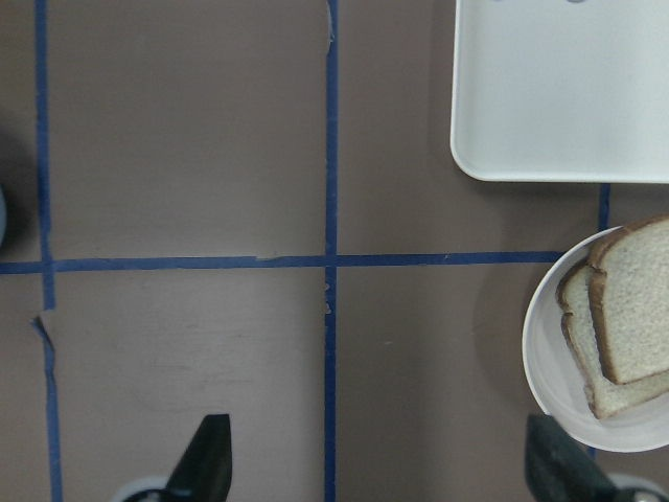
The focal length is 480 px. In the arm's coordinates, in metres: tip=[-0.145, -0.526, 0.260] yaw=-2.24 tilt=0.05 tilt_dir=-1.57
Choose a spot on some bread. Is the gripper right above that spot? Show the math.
Bread: at (628, 292)
Spot straight below the gripper: (340, 295)
Offset right in the picture ≈ 0.238 m
Offset up in the picture ≈ 0.004 m
Picture right, in the arm's axes = (cos(yaw), sin(yaw)) = (cos(-2.24), sin(-2.24)) = (-0.620, -0.784)
Picture up, in the arm's axes = (-sin(yaw), cos(yaw)) = (0.784, -0.620)
Move = offset right · picture right + offset up · picture up = 0.238 · (-0.620, -0.784) + 0.004 · (0.784, -0.620) = (-0.144, -0.189) m
Goal = tip + move = (-0.145, -0.526) + (-0.144, -0.189) = (-0.289, -0.715) m
Length of the move = √((-0.144)² + (-0.189)²) = 0.238 m
Lined up (within 0.02 m)? 0.238 ≥ 0.02, so no
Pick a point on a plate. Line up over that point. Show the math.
Plate: at (640, 429)
Spot straight below the gripper: (340, 295)
Offset right in the picture ≈ 0.269 m
Offset up in the picture ≈ -0.126 m
Picture right, in the arm's axes = (cos(yaw), sin(yaw)) = (cos(-2.24), sin(-2.24)) = (-0.620, -0.784)
Picture up, in the arm's axes = (-sin(yaw), cos(yaw)) = (0.784, -0.620)
Move = offset right · picture right + offset up · picture up = 0.269 · (-0.620, -0.784) + (-0.126) · (0.784, -0.620) = (-0.266, -0.133) m
Goal = tip + move = (-0.145, -0.526) + (-0.266, -0.133) = (-0.411, -0.659) m
Length of the move = √((-0.266)² + (-0.133)²) = 0.297 m
Lined up to begin with (within 0.02 m)? 0.297 ≥ 0.02, so no
